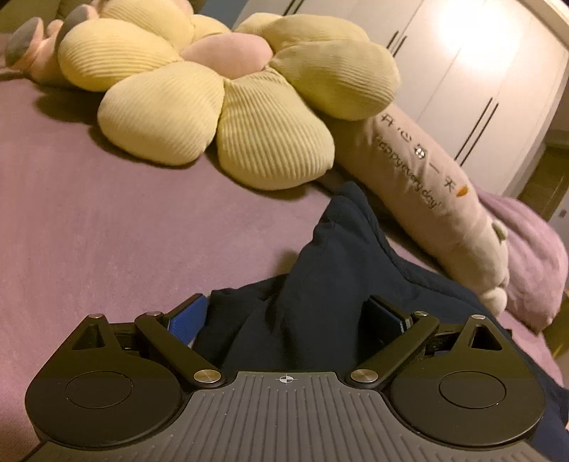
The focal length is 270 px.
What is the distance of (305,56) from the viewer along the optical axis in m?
0.32

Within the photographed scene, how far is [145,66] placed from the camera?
0.787 feet

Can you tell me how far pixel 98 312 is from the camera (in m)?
0.10

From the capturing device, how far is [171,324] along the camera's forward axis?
3.76 inches

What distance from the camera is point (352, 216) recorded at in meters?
0.18

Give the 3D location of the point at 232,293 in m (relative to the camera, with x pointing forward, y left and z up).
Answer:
(0.151, 0.032, -0.034)

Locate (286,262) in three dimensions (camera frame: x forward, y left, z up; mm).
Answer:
(221, 1, -22)

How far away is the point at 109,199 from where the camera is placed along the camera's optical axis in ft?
0.55

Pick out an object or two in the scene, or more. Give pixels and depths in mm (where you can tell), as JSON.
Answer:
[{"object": "long pink plush toy", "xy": [427, 185], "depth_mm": 344}, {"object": "purple bed", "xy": [107, 213], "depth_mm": 155}, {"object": "dark navy garment", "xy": [341, 256]}, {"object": "yellow flower cushion", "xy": [213, 92], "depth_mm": 280}]

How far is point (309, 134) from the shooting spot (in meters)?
0.29

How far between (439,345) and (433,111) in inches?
73.40

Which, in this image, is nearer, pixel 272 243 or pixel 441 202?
pixel 272 243

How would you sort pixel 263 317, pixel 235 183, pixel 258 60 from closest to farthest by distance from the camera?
pixel 263 317, pixel 235 183, pixel 258 60

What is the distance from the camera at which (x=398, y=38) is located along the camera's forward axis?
1.32 m

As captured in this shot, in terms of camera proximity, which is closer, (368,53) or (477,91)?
(368,53)

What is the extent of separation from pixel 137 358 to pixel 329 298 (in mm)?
103

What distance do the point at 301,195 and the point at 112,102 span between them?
258 millimetres
